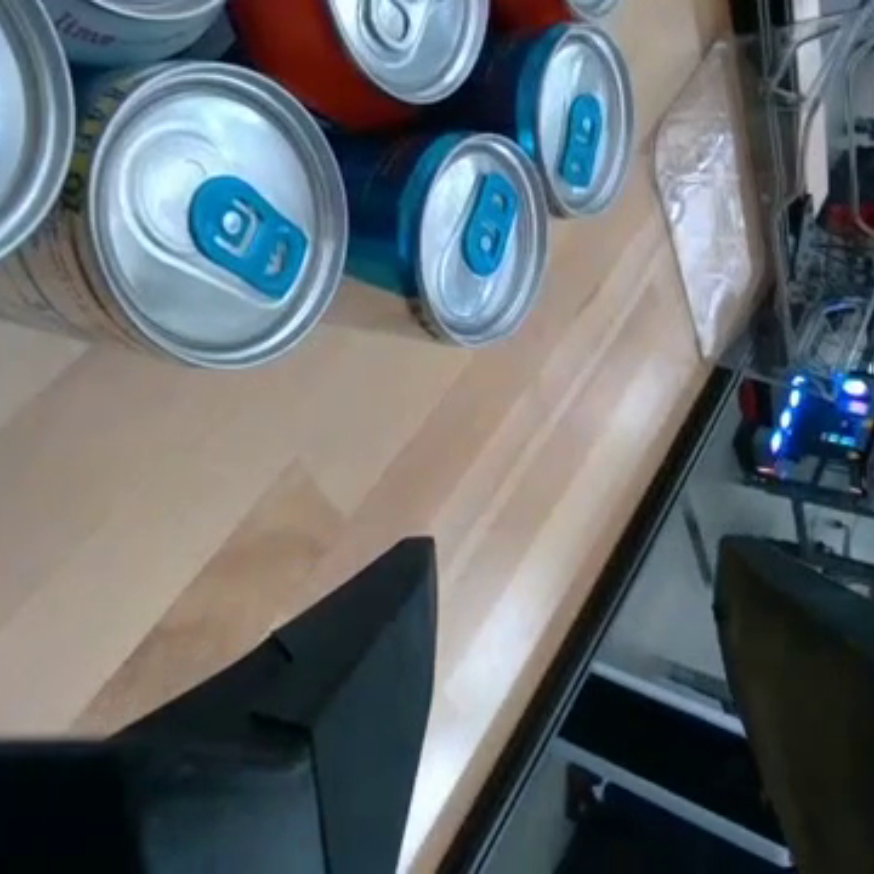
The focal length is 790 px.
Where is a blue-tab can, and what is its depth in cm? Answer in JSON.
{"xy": [450, 214], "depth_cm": 18.9}
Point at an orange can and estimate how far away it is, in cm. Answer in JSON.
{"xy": [370, 59], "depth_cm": 17.1}
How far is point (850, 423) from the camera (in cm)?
293.5
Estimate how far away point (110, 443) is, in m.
0.270
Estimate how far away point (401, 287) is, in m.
0.186
